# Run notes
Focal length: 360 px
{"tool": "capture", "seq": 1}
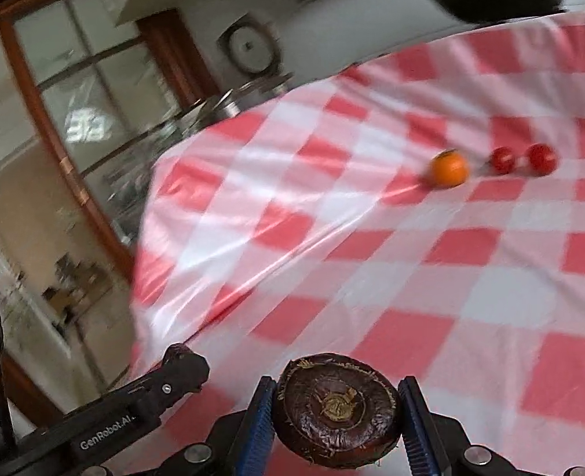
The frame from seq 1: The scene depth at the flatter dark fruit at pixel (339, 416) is 9.5 centimeters.
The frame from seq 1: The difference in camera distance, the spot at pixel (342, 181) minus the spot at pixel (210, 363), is 11.5 centimeters.
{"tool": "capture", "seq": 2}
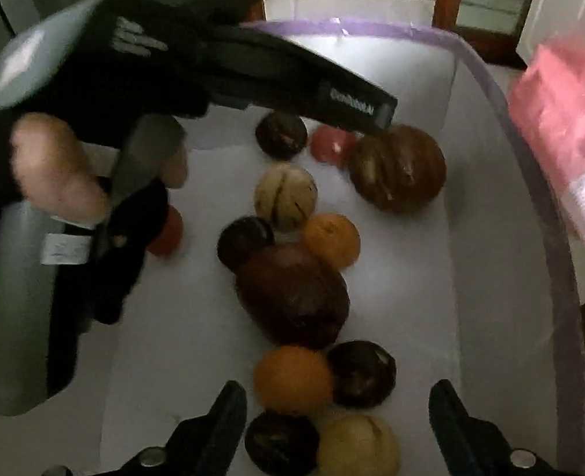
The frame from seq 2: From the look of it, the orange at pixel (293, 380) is 17.2 centimeters from the camera.
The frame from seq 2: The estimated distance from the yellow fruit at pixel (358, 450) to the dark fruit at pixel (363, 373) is 4.4 centimeters.
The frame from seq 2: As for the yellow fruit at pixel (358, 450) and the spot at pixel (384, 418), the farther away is the spot at pixel (384, 418).
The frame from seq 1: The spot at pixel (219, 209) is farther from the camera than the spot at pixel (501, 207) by 9.1 centimeters.
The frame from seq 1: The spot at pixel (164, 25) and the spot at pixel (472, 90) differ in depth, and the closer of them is the spot at pixel (472, 90).
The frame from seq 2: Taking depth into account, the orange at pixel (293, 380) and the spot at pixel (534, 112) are 15.8 centimeters apart.
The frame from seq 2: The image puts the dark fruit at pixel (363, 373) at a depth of 18.3 centimeters.
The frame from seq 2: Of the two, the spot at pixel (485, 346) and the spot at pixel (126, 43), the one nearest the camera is the spot at pixel (126, 43).
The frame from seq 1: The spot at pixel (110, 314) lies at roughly 307.9 centimeters from the camera.
